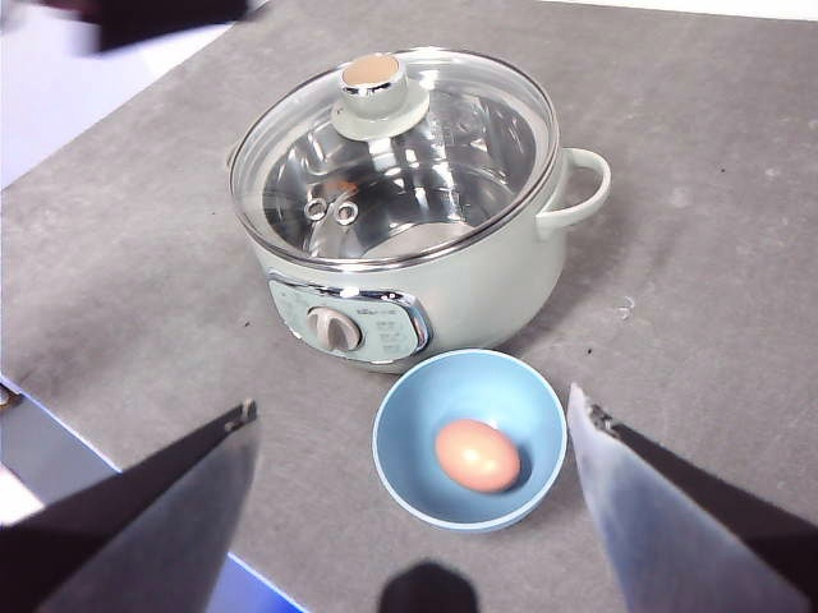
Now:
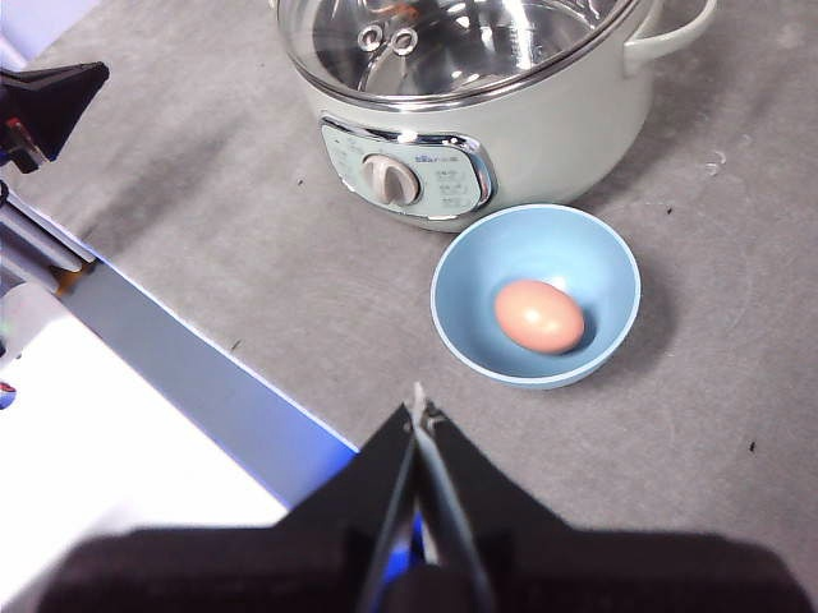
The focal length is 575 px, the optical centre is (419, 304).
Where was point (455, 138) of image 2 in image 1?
[393, 294]
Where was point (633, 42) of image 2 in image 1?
[543, 214]
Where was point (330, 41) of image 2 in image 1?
[277, 200]
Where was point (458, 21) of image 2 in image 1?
[394, 182]
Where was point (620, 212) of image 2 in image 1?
[546, 352]
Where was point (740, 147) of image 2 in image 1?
[646, 293]
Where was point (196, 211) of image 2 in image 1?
[139, 353]
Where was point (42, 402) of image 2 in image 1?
out of view
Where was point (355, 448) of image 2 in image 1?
[296, 603]
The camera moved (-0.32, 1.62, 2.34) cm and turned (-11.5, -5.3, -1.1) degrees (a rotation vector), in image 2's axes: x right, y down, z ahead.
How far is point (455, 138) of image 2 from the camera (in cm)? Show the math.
Match in image 1: (393, 294)
Lens distortion: small
Without the rotation = (393, 294) rotated by (11.5, 5.3, 1.1) degrees = (448, 176)
Shift in y = 176 − 138 = 38 px
Pixels from centre = 176 − 304 = -128 px
Depth = (focal length × move down − pixels from centre × move ahead) ÷ shift = (575 × 1.62 − (-128) × 2.34) ÷ 38 = (931.5 − (-299.52)) ÷ 38 = 1231.02 ÷ 38 = 32.4 cm
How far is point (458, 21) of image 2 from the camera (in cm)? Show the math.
Match in image 1: (394, 182)
Lens distortion: small
Without the rotation = (394, 182) rotated by (11.5, 5.3, 1.1) degrees = (451, 54)
Shift in y = 54 − 21 = 33 px
Pixels from centre = 54 − 304 = -250 px
Depth = (focal length × move down − pixels from centre × move ahead) ÷ shift = (575 × 1.62 − (-250) × 2.34) ÷ 33 = (931.5 − (-585)) ÷ 33 = 1516.5 ÷ 33 = 46.0 cm
